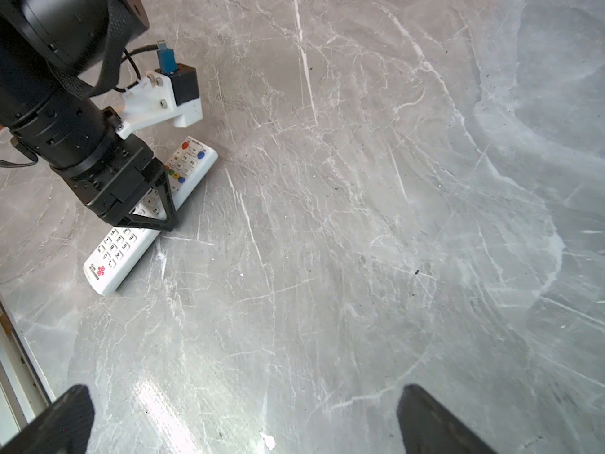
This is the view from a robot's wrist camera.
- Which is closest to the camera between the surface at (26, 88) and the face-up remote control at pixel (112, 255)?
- The surface at (26, 88) is the nearer one.
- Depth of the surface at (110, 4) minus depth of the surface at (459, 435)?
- Just about 7.3 cm.
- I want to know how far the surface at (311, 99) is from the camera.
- Looks like 37.2 cm.
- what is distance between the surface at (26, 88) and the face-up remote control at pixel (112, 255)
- Around 16.6 cm.
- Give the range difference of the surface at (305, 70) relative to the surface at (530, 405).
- 16.6 cm.
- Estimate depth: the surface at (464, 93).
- Roughly 34.7 cm.
